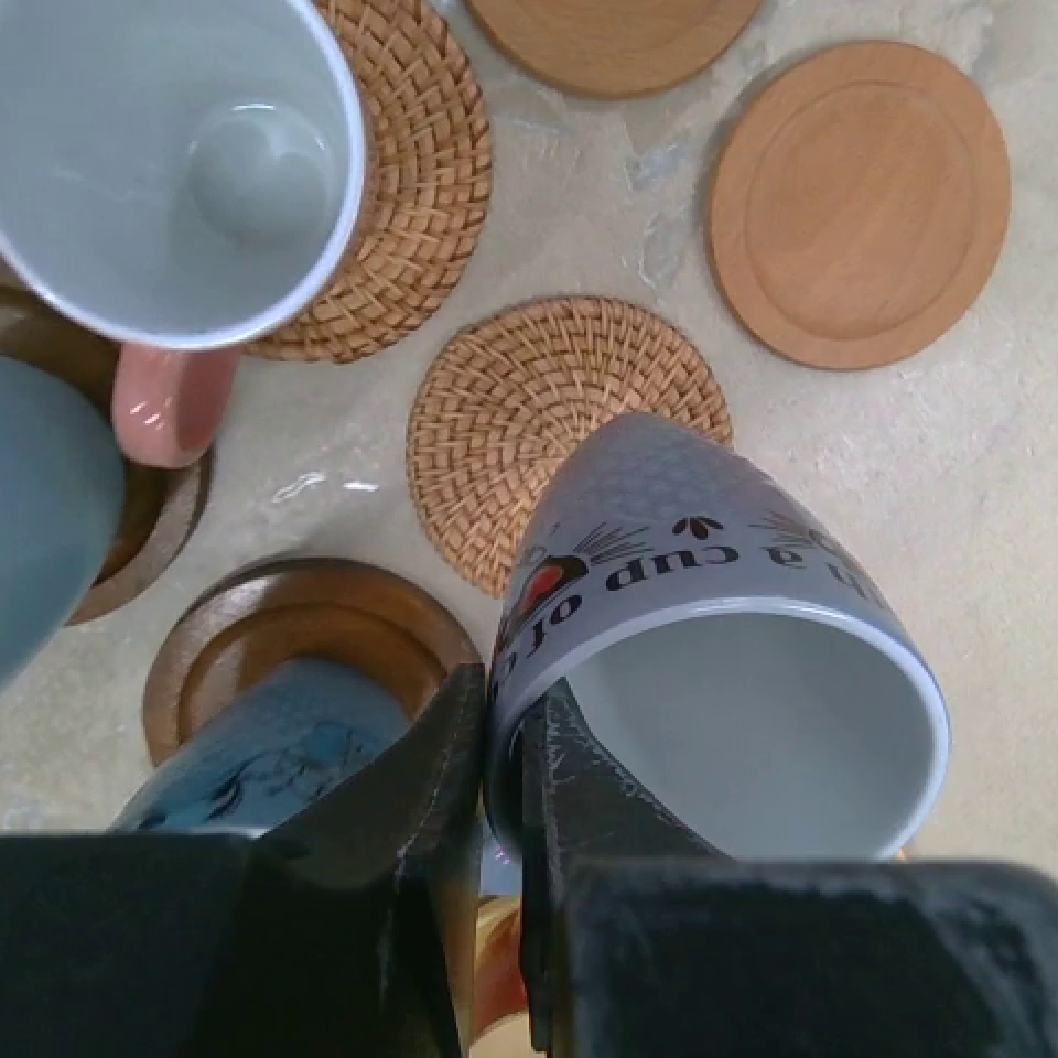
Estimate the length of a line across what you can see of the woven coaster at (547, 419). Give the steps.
Actual span ≈ 9.4 cm
Edges: (417, 506), (678, 329)
Span in the image = √((678 − 417)² + (506 − 329)²) = 315 px
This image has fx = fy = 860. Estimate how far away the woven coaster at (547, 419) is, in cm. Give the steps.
Depth = focal length × actual span ÷ span in the image = 860 × 9.4 ÷ 315 = 25.7 cm
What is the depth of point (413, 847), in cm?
7.2
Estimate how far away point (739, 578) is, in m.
0.11
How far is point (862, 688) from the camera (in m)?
0.14
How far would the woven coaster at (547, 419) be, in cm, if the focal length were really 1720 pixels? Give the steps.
Depth = focal length × actual span ÷ span in the image = 1720 × 9.4 ÷ 315 = 51.3 cm
